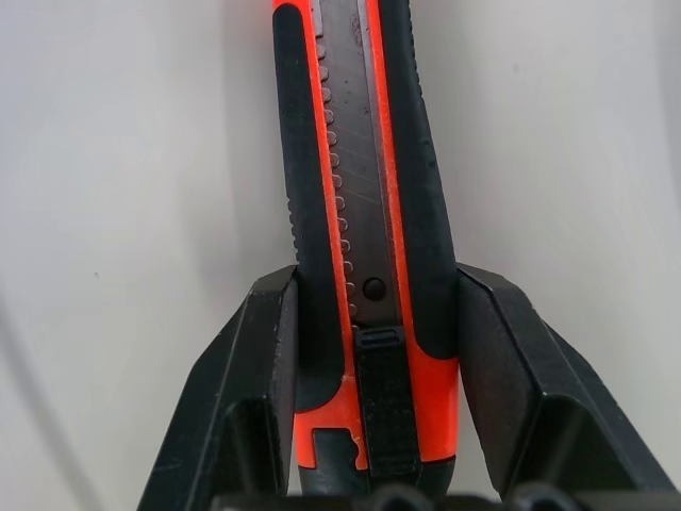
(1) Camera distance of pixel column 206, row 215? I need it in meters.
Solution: Pixel column 206, row 215 sits about 0.100 metres away.
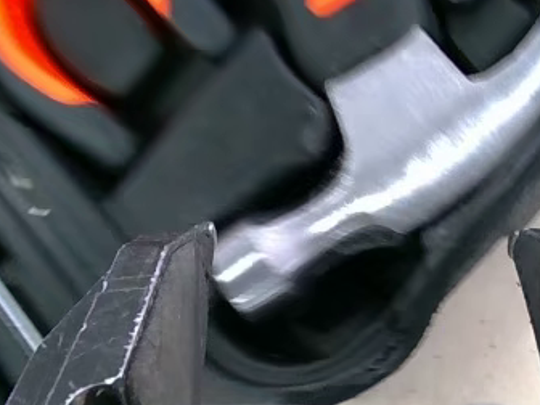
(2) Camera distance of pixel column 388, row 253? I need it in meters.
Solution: Pixel column 388, row 253 sits about 0.123 metres away.
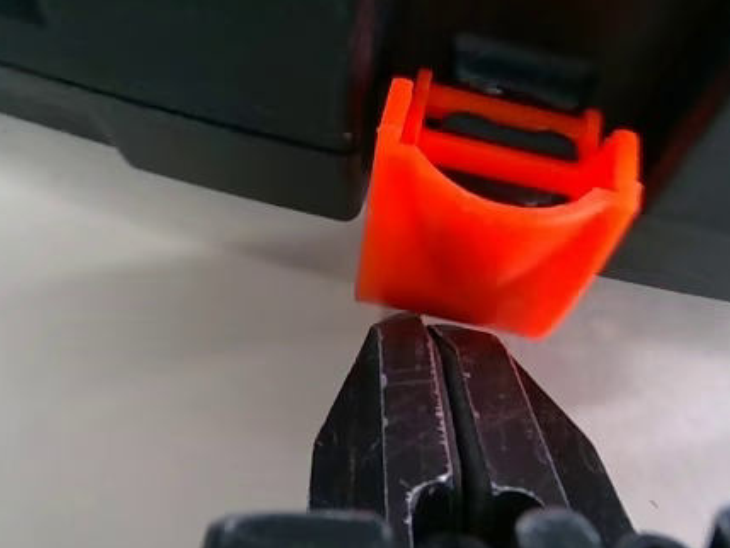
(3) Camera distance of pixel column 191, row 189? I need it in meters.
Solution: Pixel column 191, row 189 sits about 0.113 metres away.
